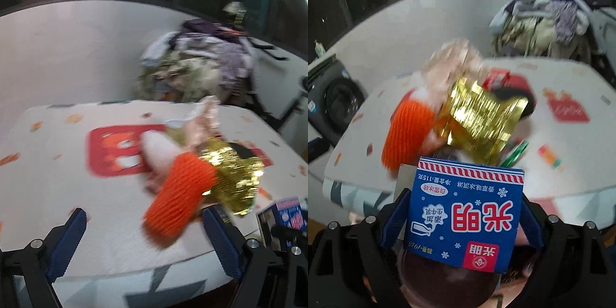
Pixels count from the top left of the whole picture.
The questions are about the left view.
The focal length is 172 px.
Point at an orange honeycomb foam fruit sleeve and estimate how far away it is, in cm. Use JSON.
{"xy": [181, 197], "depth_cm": 22.2}
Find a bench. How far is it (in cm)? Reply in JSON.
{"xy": [39, 177], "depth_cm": 29.5}
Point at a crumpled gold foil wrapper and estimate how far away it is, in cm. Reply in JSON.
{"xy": [234, 177], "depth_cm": 27.4}
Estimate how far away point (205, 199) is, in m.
0.292
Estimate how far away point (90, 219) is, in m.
0.251
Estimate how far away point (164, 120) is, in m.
0.506
